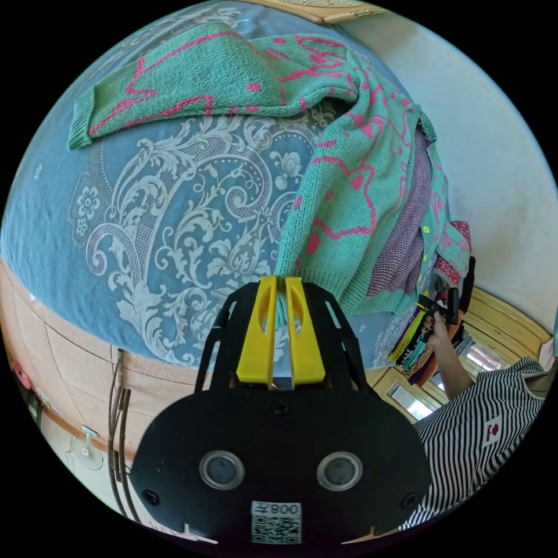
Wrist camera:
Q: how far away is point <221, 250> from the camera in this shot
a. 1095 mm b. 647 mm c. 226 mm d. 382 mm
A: c.
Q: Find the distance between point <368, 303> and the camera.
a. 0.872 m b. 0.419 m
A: b.
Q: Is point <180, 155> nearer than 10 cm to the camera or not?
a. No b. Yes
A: a.
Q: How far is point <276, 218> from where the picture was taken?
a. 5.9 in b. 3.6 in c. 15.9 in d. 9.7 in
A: d.
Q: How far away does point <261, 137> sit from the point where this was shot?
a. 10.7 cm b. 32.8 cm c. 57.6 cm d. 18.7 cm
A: d.
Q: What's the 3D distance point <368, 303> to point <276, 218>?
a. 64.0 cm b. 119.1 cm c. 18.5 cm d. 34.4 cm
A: d.
